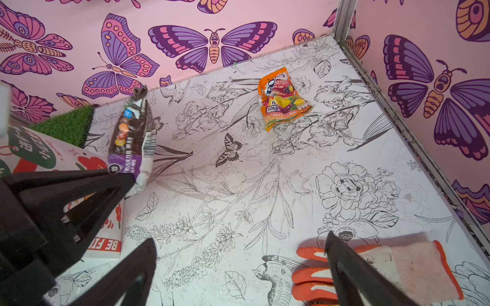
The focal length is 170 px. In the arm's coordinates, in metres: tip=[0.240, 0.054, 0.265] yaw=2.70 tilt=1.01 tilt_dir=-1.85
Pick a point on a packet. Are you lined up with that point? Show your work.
Packet: pixel (284, 106)
Spot straight below the gripper: (276, 255)
Error right in the picture: about 0.047 m
Error up in the picture: about 0.286 m
Picture right, in the arm's axes = (cos(yaw), sin(yaw)) = (cos(2.70), sin(2.70)) = (-0.904, 0.427)
Picture up, in the arm's axes = (-sin(yaw), cos(yaw)) = (-0.427, -0.904)
Move = error right * picture right + error up * picture up = 0.047 * (-0.904, 0.427) + 0.286 * (-0.427, -0.904) = (-0.165, -0.238) m
Target = tip + move = (0.240, 0.054) + (-0.165, -0.238) = (0.075, -0.184) m
Distance to move = sqrt((-0.165)^2 + (-0.238)^2) = 0.290 m
Lined up (within 0.02 m)? 0.290 >= 0.02, so no
